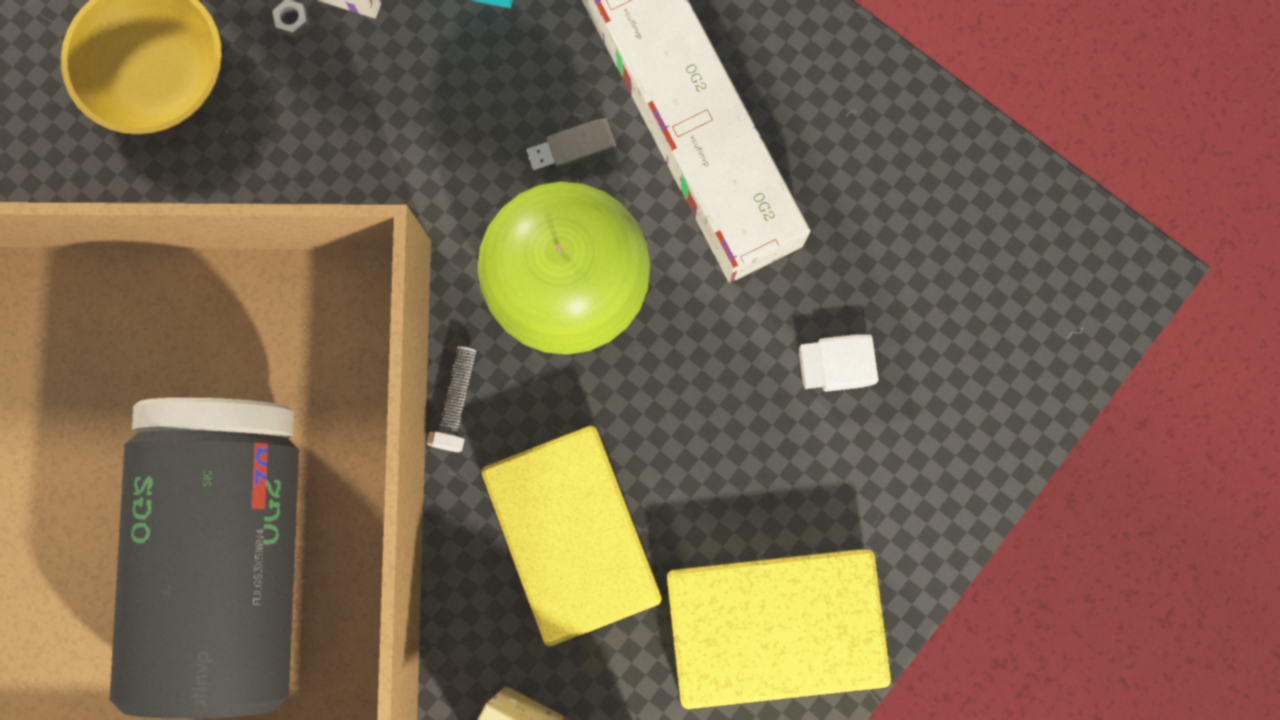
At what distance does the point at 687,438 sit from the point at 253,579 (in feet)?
0.732

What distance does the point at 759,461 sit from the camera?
71.8 cm

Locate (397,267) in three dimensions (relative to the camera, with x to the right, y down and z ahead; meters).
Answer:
(-0.113, -0.043, 0.656)

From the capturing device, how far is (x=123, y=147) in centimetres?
74.2

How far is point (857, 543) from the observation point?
2.335ft

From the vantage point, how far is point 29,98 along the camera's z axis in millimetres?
746

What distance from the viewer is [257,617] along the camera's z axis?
0.641 meters

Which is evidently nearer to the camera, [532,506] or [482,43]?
[532,506]

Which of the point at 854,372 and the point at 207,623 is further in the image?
the point at 854,372

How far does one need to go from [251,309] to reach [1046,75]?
3.467ft

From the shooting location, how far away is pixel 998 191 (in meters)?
0.737

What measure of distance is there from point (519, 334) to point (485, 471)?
0.070 m

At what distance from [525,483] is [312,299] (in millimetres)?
151

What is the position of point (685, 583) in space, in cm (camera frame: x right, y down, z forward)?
(2.2, 10.8, 67.8)

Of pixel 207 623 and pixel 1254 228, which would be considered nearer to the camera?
pixel 207 623

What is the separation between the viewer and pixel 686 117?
0.704m

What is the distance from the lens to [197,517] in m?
0.633
